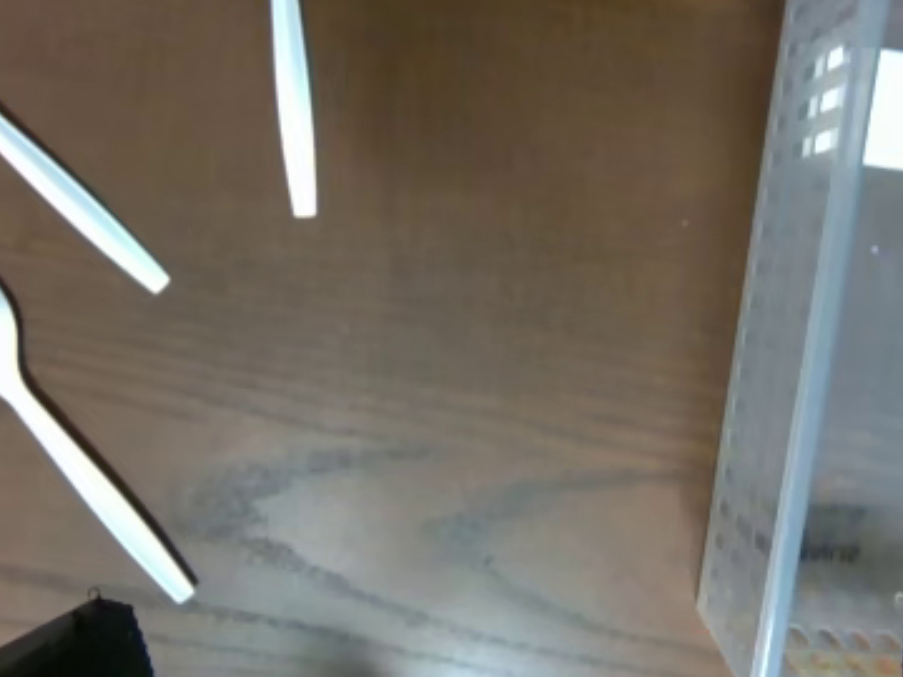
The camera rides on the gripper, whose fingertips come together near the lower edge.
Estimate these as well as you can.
Query: What's the approach distance from the fingertips to the slim white handle near column 16, row 146 (centimeters)? Digits only.
Result: 21.9
Query: how much do we translate the arm in the plane normal to the approach direction to target the slim white handle near column 16, row 146
Measure in centimeters.
Result: left 17.6; up 1.4
Query: Move the end effector until it points at the white plastic spoon near column 294, row 106 — how far in each direction, sideways and vertical (centimeters)?
Result: left 8.0; up 2.5
Query: Would the gripper still be short of the white plastic spoon near column 294, row 106 after advancing 9.9 centimetres in the direction it points? Yes or no?
Result: yes
